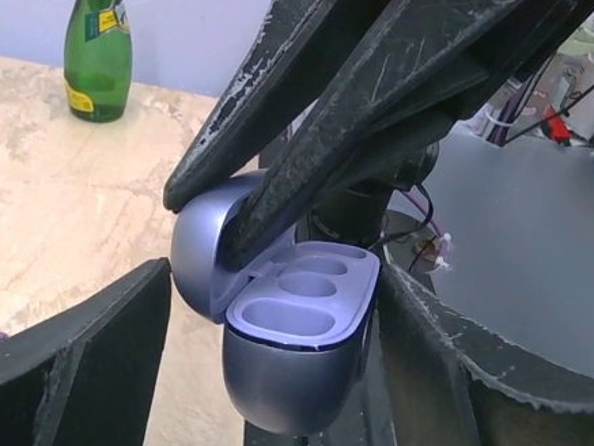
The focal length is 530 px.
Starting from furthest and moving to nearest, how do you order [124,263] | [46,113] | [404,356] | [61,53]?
[61,53]
[46,113]
[124,263]
[404,356]

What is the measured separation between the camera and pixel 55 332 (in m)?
0.097

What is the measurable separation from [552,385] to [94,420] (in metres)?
0.079

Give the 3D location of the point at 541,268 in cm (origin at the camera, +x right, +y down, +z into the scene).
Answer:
(24.9, 4.6, 53.8)

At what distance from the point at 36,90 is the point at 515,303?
0.555m

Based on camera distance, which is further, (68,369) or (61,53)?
(61,53)

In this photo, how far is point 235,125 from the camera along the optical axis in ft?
0.352

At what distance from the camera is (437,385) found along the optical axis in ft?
0.291

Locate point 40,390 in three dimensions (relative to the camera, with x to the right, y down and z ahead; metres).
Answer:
(-0.039, 0.026, 0.083)

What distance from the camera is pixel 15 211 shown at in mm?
440

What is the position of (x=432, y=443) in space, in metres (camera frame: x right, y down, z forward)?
(0.023, 0.037, 0.091)

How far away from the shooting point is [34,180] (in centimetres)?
47.6

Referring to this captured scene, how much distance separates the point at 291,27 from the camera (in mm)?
102

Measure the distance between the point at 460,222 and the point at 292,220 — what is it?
48.6 cm

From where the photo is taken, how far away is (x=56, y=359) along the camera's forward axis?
88 millimetres

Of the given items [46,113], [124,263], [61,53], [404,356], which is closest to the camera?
[404,356]

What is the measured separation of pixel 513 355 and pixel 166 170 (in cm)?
48.7

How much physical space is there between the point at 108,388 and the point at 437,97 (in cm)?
9.3

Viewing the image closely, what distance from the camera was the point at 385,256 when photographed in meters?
0.496

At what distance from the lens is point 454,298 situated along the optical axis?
18.64 inches

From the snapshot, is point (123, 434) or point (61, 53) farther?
point (61, 53)

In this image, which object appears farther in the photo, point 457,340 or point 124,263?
point 124,263

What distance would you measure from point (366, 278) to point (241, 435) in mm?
250
